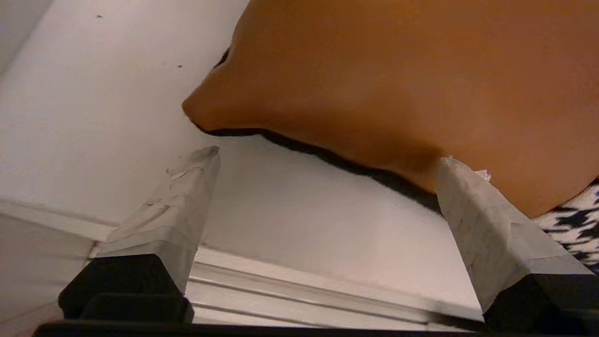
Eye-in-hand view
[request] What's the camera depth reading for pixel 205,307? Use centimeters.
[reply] Around 56.6cm.
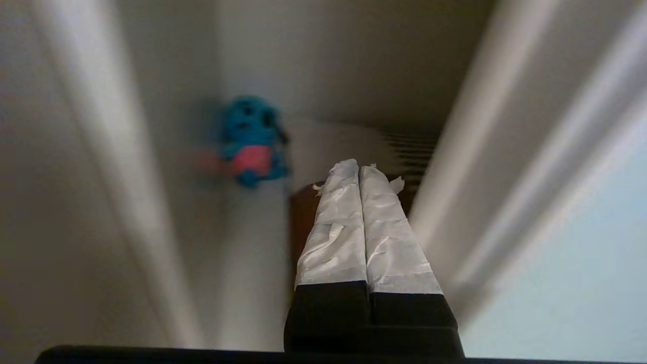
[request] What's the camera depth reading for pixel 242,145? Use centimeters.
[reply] Around 62.7cm.
